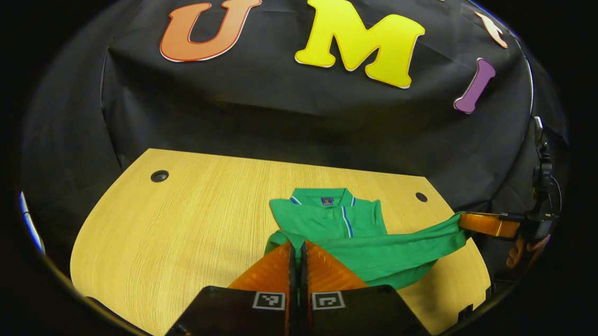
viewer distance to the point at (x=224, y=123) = 454 mm
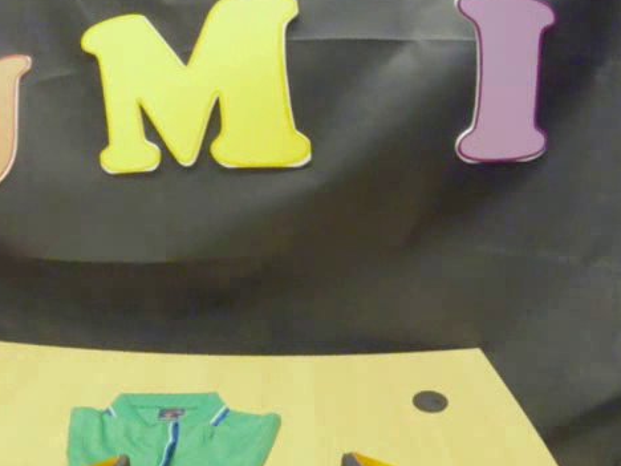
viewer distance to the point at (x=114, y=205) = 644 mm
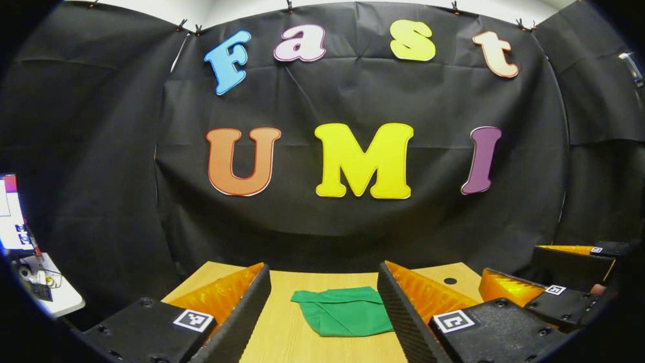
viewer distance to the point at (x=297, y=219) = 713 mm
